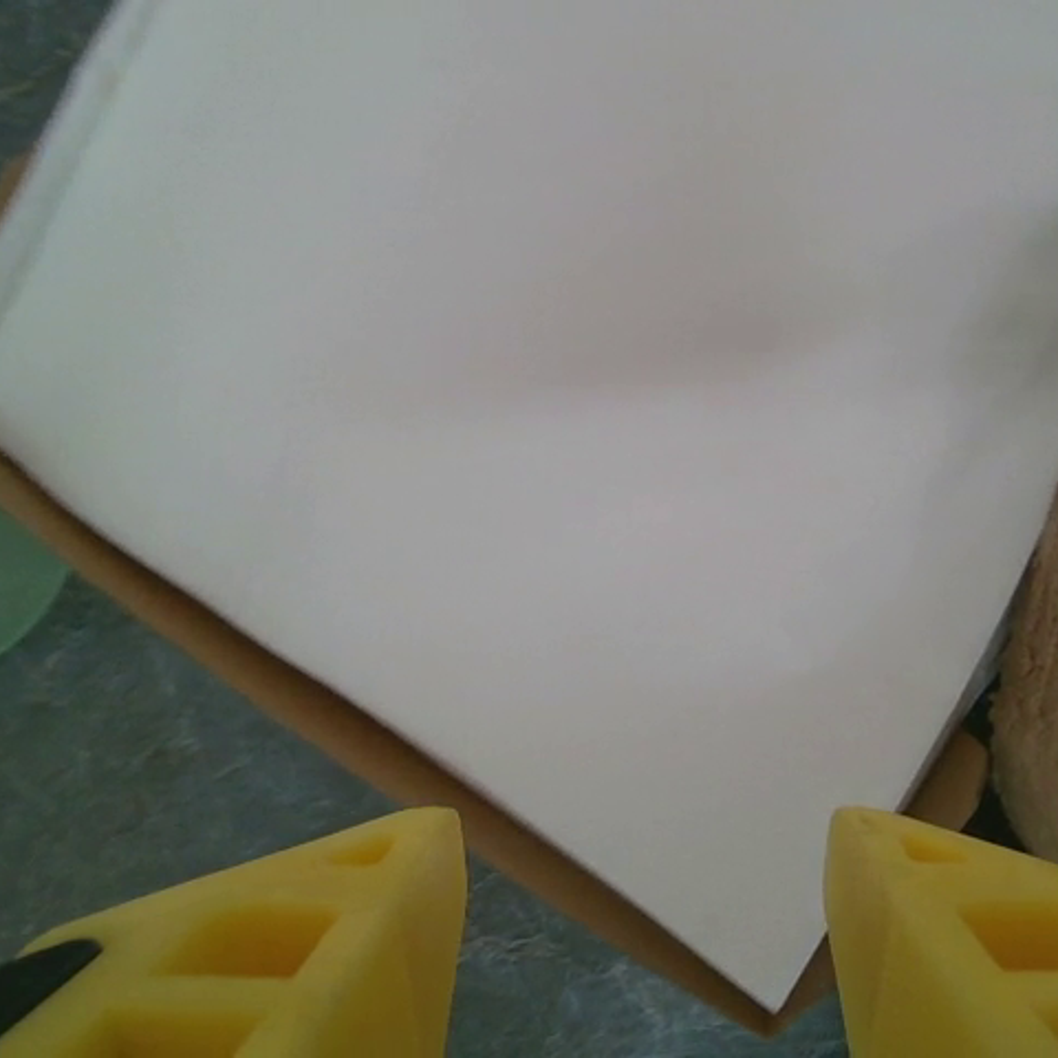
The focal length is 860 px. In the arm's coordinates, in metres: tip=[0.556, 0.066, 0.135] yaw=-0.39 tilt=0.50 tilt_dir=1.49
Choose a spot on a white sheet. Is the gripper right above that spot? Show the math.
White sheet: at (633, 397)
Going straight down, the gripper lands at: (698, 730)
Gap right in the image ≈ -0.012 m
Gap up in the image ≈ 0.059 m
Image right, in the arm's axes = (cos(yaw), sin(yaw)) = (cos(-0.39), sin(-0.39)) = (0.925, -0.380)
Image up, in the arm's axes = (-sin(yaw), cos(yaw)) = (0.380, 0.925)
Move = gap right × image right + gap up × image up = -0.012 × (0.925, -0.380) + 0.059 × (0.380, 0.925) = (0.011, 0.059) m
Target = tip + move = (0.556, 0.066) + (0.011, 0.059) = (0.567, 0.125) m
Length of the move = √(0.011² + 0.059²) = 0.060 m
Lined up (within 0.02 m)? 0.060 ≥ 0.02, so no
